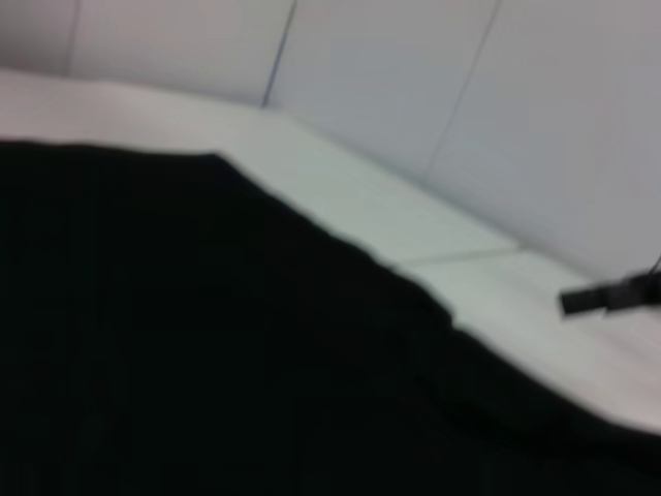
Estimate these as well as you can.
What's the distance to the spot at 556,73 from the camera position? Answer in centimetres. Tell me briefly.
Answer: Approximately 94.4 centimeters.
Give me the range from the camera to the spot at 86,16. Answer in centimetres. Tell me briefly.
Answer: Close to 98.2 centimeters.
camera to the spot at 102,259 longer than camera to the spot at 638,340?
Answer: No.
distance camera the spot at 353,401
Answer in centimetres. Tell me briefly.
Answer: It's roughly 43.3 centimeters from the lens.
